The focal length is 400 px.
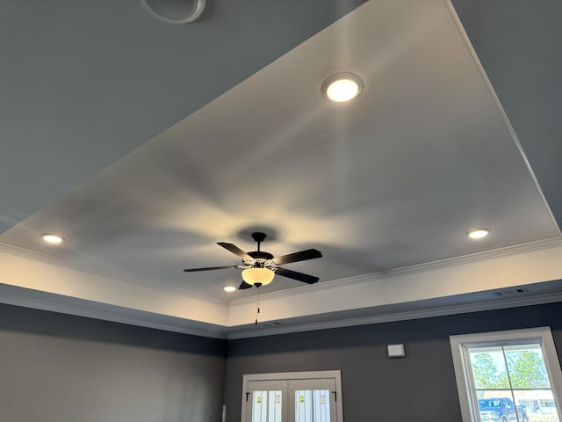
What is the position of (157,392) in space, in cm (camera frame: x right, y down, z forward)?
(-158, 232, 510)

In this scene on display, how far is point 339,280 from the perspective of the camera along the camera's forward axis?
4.58 meters

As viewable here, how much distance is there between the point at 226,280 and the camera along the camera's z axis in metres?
4.54

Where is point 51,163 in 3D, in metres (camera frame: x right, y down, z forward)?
(-1.06, -0.22, 1.84)

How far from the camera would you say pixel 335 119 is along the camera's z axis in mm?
1988

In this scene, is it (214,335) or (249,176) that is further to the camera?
(214,335)

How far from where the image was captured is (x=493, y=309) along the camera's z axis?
4.19 m

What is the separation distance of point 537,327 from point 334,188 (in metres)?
2.82

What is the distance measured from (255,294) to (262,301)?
170mm

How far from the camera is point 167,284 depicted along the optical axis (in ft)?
15.6

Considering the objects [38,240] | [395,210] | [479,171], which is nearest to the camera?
[479,171]

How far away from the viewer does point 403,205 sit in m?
2.85

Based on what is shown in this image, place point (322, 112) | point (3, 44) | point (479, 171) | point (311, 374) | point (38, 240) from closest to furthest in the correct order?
point (3, 44)
point (322, 112)
point (479, 171)
point (38, 240)
point (311, 374)

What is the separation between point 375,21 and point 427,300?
10.7 feet

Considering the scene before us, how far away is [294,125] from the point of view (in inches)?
80.0

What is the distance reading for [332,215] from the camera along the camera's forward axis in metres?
3.03

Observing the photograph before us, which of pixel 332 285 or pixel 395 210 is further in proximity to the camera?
pixel 332 285

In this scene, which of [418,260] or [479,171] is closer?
[479,171]

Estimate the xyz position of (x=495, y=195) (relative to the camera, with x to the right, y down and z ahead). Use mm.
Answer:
(1462, -105, 2711)

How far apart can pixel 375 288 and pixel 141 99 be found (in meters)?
3.55

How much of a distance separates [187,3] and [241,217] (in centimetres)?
206

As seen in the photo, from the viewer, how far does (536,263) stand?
11.6 ft

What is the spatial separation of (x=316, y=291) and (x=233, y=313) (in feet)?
4.66
